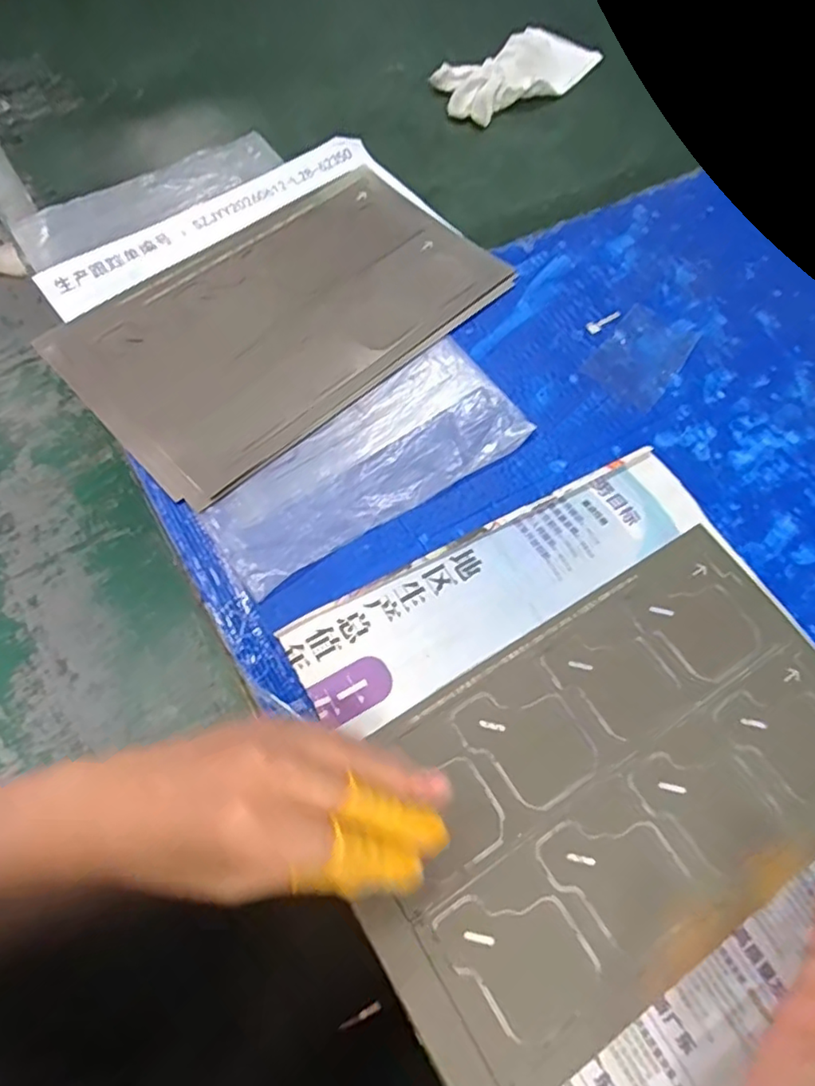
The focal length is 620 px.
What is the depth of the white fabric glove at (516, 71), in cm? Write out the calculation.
Edge pixels: (448, 116), (599, 51)
Real size: about 16.1 cm
Size in pixels = sqrt((599 - 448)^2 + (116 - 51)^2) = 164 px
Distance from the camera = focal length * real size / size in pixels = 620 * 16.1 / 164 = 60.9 cm
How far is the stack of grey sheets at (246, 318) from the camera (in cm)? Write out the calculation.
Edge pixels: (109, 431), (428, 209)
Real size: about 29.1 cm
Size in pixels = sqrt((428 - 109)^2 + (431 - 209)^2) = 389 px
Distance from the camera = focal length * real size / size in pixels = 620 * 29.1 / 389 = 46.4 cm
